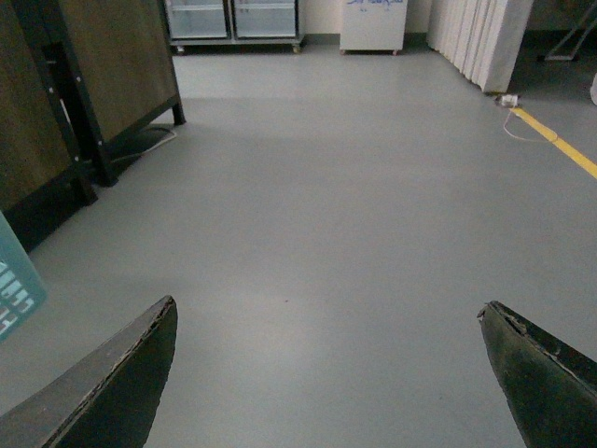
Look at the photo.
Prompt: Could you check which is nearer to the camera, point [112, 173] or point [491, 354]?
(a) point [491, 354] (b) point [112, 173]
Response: (a)

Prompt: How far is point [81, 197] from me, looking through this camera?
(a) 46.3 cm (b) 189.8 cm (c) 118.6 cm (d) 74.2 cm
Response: (c)

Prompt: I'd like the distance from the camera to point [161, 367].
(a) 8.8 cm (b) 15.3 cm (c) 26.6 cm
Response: (a)

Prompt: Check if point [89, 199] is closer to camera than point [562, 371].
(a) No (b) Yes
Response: (a)

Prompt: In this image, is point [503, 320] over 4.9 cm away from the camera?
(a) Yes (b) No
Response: (a)

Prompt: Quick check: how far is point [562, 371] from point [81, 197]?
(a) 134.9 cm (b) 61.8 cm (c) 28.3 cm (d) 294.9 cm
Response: (a)

